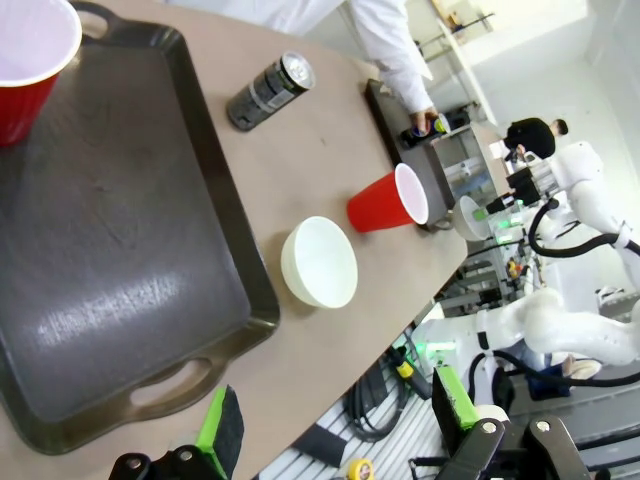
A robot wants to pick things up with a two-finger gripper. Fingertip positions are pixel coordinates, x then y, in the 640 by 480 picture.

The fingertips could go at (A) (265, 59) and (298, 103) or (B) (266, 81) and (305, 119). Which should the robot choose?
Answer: A

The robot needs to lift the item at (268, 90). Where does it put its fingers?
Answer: [[264, 57], [300, 105]]

